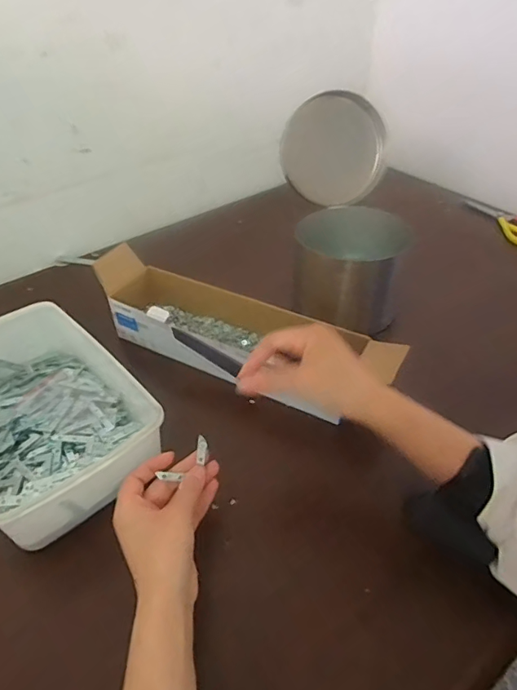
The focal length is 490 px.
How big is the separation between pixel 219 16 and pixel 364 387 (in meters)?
0.733

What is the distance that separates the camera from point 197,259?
92.6 centimetres

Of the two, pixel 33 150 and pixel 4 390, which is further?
pixel 33 150

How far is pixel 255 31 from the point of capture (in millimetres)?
862

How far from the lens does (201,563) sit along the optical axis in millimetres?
431

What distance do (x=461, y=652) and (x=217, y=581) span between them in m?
0.201

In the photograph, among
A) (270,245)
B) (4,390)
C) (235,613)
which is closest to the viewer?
(235,613)

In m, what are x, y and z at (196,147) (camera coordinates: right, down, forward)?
(-0.117, -0.372, 0.911)

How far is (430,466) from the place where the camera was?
390 millimetres

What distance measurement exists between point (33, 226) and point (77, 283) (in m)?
0.117

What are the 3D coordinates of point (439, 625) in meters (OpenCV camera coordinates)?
(0.145, 0.224, 0.388)

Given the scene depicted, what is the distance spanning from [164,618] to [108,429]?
23.2 cm

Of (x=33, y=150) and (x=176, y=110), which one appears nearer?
(x=33, y=150)

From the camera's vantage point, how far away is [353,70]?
104.4cm

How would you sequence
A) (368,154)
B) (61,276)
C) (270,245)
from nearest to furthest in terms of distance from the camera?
(368,154)
(61,276)
(270,245)

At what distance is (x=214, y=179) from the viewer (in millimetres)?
959

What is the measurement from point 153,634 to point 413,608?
0.212 meters

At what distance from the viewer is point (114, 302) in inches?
24.98

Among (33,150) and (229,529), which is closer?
(229,529)

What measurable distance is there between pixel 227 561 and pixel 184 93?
77.1cm

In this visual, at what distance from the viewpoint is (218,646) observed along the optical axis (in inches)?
15.22

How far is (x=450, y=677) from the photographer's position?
1.198ft

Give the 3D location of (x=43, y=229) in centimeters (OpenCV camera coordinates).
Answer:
(-35.9, -19.3, 81.1)
